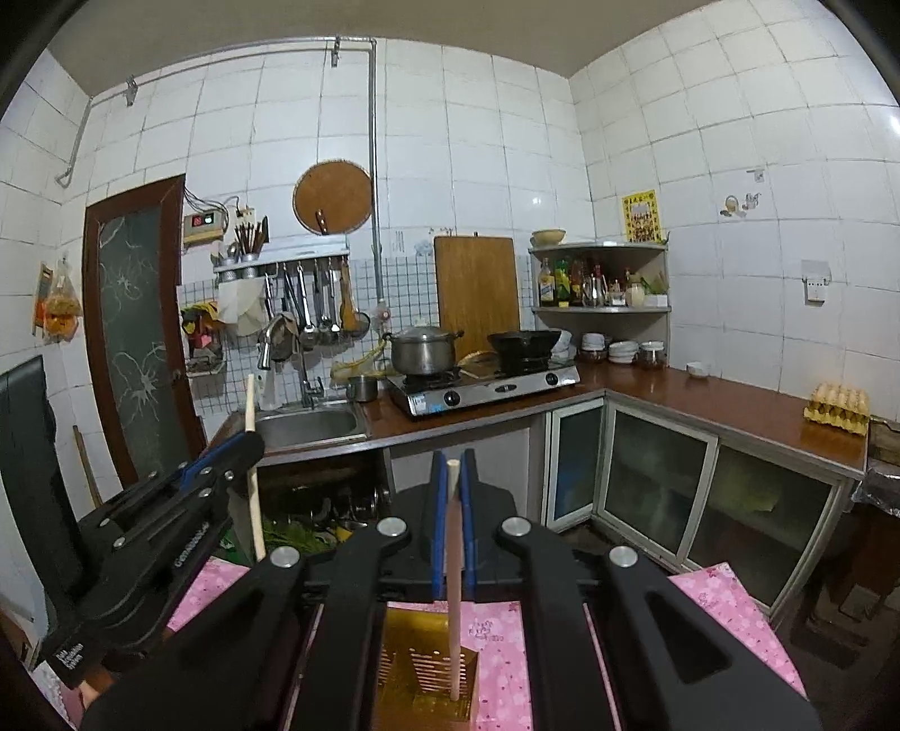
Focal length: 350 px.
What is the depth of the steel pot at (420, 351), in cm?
125.7
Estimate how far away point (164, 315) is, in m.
1.151
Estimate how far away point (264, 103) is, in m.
1.118
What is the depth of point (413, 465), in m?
1.108
